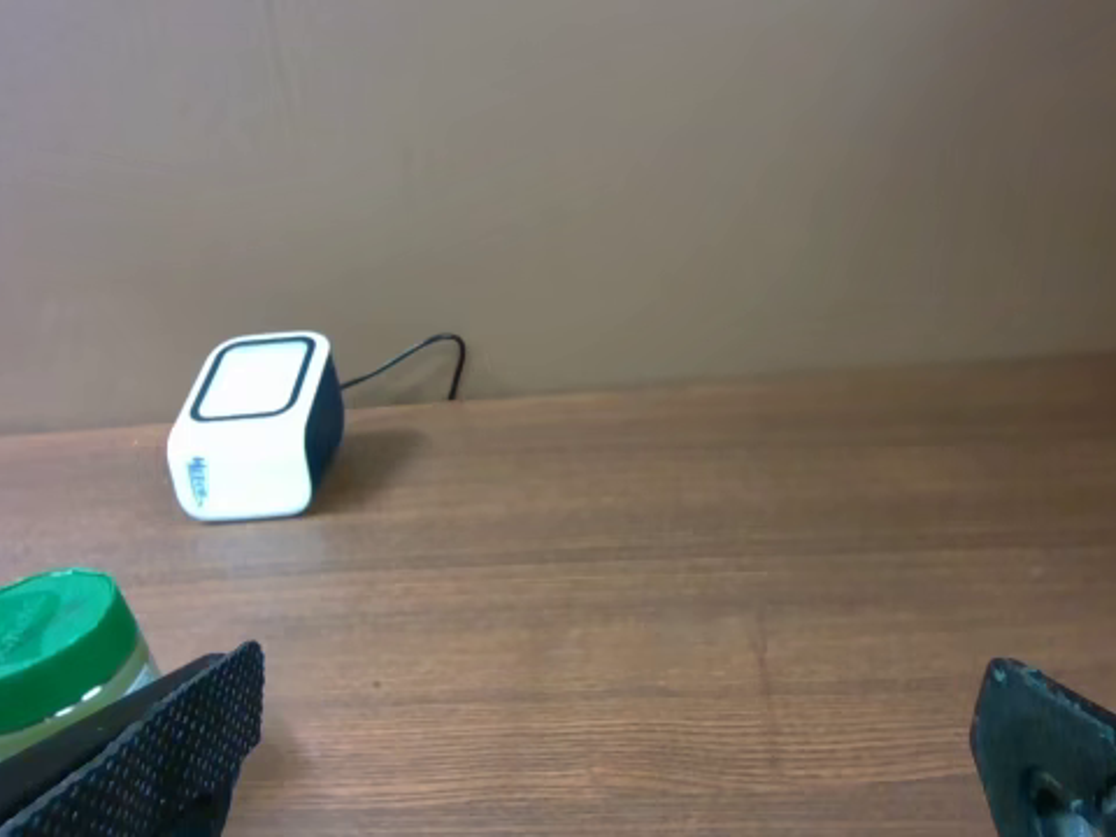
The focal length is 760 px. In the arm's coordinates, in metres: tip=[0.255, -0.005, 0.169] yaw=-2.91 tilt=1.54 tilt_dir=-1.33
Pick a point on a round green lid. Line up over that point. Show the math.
Round green lid: pixel (38, 642)
Spot straight below the gripper: below the image
Error right in the image ≈ -0.213 m
Error up in the image ≈ 0.131 m
Image right, in the arm's axes = (cos(yaw), sin(yaw)) = (cos(-2.91), sin(-2.91)) = (-0.973, -0.230)
Image up, in the arm's axes = (-sin(yaw), cos(yaw)) = (0.230, -0.973)
Move = error right × image right + error up × image up = -0.213 × (-0.973, -0.230) + 0.131 × (0.230, -0.973) = (0.237, -0.078) m
Goal = tip + move = (0.255, -0.005) + (0.237, -0.078) = (0.492, -0.083) m
Length of the move = √(0.237² + (-0.078)²) = 0.250 m
Lined up before moving (within 0.02 m)? 0.250 ≥ 0.02, so no
